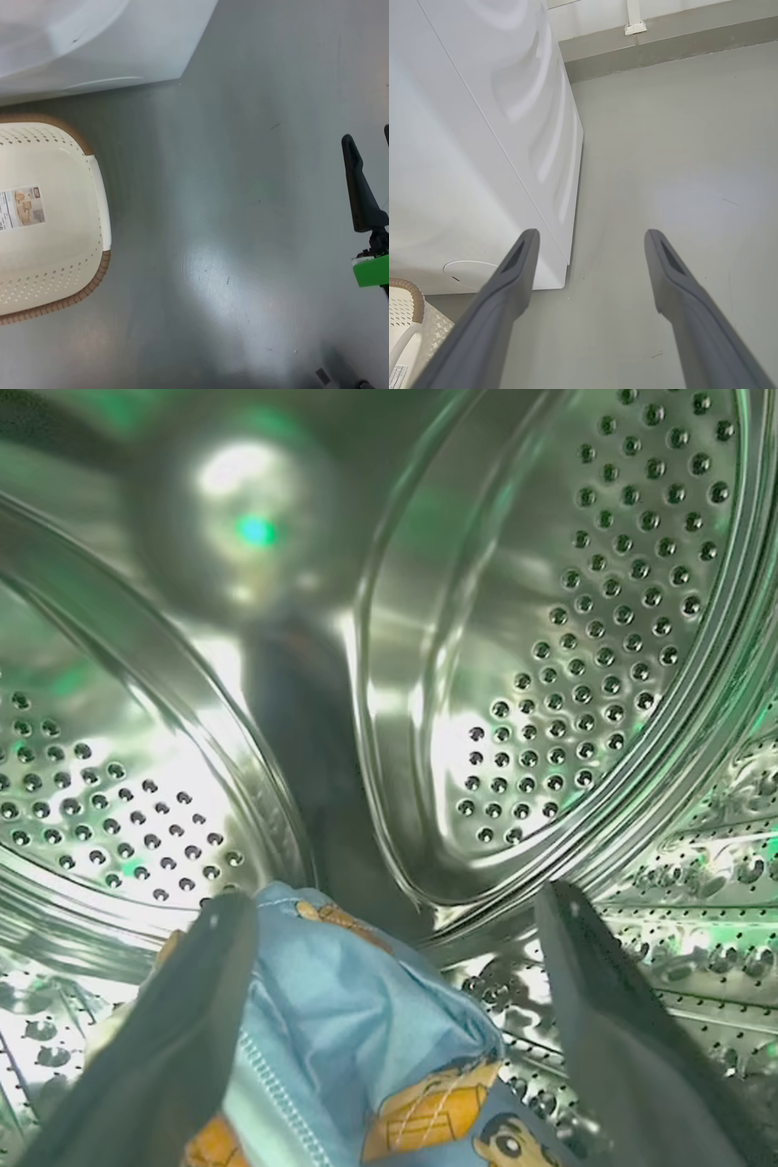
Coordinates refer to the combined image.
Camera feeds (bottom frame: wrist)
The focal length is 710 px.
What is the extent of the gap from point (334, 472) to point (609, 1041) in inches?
11.46

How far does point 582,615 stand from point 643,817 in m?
0.123

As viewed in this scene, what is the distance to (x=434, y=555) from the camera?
33.3 cm

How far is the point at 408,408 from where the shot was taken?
30.1 cm

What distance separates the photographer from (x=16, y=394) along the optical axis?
0.298 m

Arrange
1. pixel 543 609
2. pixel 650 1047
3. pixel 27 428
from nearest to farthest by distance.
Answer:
pixel 650 1047 < pixel 27 428 < pixel 543 609

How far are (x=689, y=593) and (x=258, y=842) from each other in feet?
0.905

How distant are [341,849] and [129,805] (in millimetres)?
124

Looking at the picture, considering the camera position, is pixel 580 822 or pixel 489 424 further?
pixel 580 822

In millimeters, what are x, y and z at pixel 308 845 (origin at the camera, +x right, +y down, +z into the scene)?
(-46, 39, 407)

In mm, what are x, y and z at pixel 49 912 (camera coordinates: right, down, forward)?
(-200, 79, 425)

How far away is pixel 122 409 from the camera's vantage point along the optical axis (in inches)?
11.80

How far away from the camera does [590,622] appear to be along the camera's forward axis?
373mm

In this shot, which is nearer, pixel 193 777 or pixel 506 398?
pixel 506 398

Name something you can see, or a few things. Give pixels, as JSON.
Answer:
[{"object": "clothes", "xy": [389, 1100]}]

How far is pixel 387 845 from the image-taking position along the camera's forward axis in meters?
0.406

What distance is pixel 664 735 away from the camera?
1.308ft

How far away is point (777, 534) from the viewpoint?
349mm
